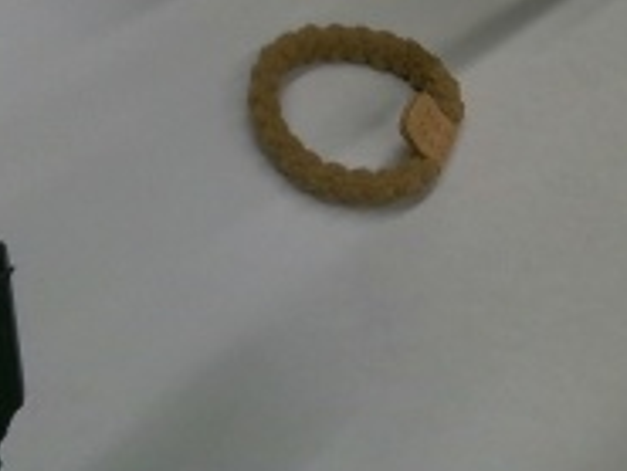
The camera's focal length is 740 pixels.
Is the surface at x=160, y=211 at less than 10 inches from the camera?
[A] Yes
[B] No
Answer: [A]
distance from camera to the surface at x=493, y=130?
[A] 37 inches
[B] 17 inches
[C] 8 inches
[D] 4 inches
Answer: [C]
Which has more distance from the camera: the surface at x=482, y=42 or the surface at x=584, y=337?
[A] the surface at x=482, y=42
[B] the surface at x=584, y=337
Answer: [A]
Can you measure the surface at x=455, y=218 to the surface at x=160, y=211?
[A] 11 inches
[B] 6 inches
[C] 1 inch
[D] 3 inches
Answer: [D]
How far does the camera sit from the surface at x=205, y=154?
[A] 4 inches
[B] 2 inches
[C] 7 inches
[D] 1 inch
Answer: [C]
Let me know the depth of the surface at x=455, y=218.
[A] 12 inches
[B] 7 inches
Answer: [B]
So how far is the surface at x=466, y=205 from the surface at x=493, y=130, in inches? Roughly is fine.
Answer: 1 inch
